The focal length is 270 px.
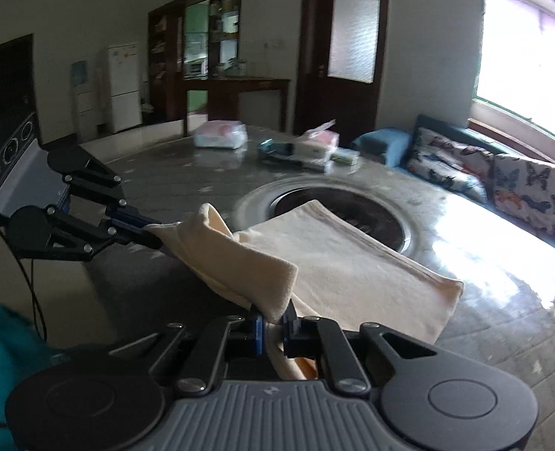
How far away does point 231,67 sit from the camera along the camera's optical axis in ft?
7.92

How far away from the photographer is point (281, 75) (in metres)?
2.40

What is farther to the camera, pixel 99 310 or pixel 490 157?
pixel 490 157

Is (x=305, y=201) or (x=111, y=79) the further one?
(x=111, y=79)

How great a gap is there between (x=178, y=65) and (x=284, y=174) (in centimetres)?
385.0

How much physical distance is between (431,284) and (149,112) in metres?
4.76

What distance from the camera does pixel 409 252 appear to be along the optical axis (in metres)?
0.37

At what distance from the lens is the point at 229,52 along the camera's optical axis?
2530mm

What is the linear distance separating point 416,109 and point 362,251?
80.40 inches

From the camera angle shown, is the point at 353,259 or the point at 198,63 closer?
the point at 353,259

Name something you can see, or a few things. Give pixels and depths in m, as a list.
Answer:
- garment (344, 268): 0.330 m

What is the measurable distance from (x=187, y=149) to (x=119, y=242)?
1.670 ft

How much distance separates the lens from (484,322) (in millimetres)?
257

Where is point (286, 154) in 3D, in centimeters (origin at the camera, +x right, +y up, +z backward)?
(2.2, 16.4, -62.1)

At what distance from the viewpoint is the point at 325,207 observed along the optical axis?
46.4cm

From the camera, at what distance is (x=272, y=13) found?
213.2 cm

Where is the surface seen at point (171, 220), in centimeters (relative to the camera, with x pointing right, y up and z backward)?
(-16.3, 0.9, -40.1)

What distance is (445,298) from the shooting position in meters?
0.28
